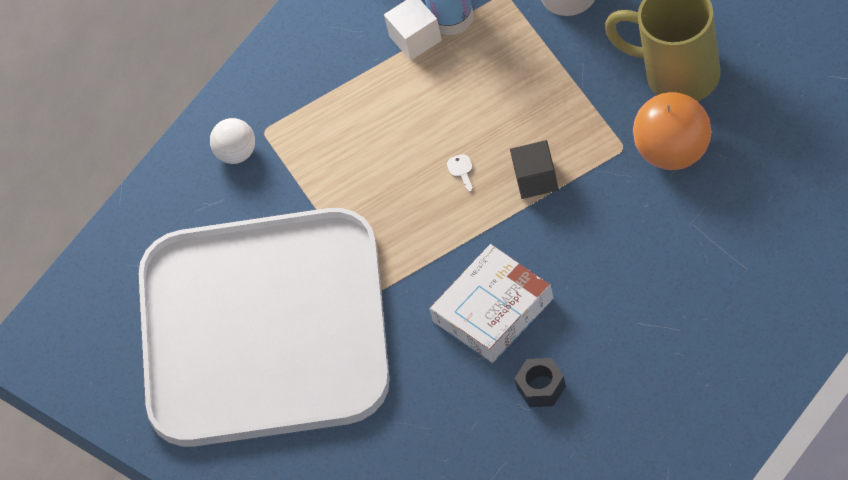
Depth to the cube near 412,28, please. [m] 3.57 m
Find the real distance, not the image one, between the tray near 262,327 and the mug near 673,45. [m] 0.46 m
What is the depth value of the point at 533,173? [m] 3.46 m
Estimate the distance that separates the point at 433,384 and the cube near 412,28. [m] 0.37 m
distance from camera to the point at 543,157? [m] 3.47 m
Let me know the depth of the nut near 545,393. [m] 3.36 m
